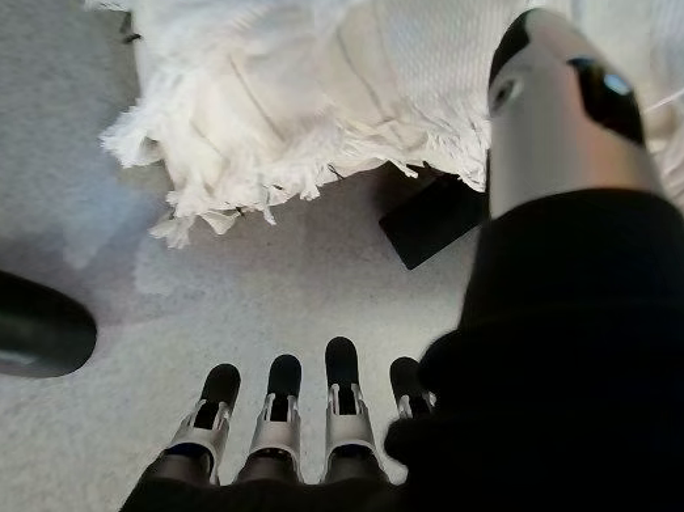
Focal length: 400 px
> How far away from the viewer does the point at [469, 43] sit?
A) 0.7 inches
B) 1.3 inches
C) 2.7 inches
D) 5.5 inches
D
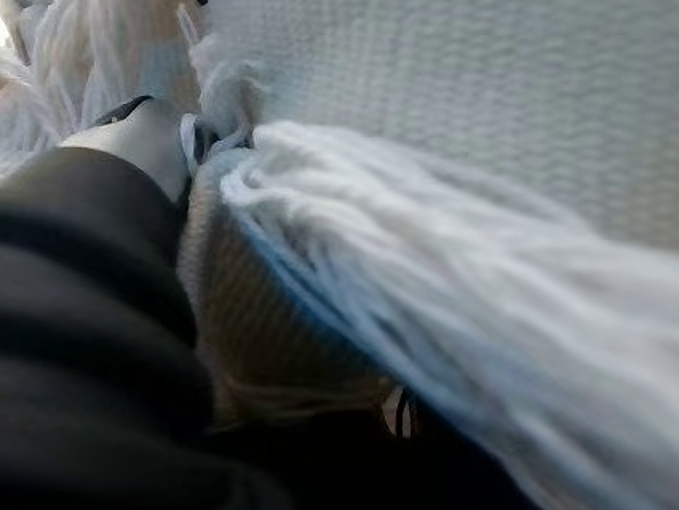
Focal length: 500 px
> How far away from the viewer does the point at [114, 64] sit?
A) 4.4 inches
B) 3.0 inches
A
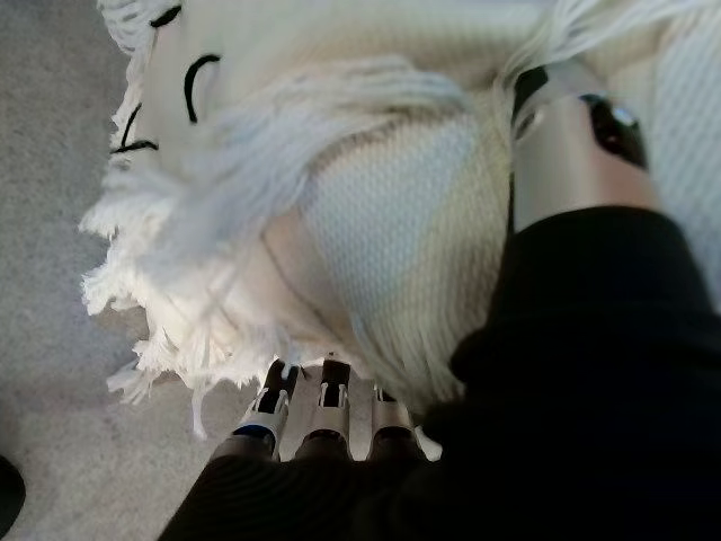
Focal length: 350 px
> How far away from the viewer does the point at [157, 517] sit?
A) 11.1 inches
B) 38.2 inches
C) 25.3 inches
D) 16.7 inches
A
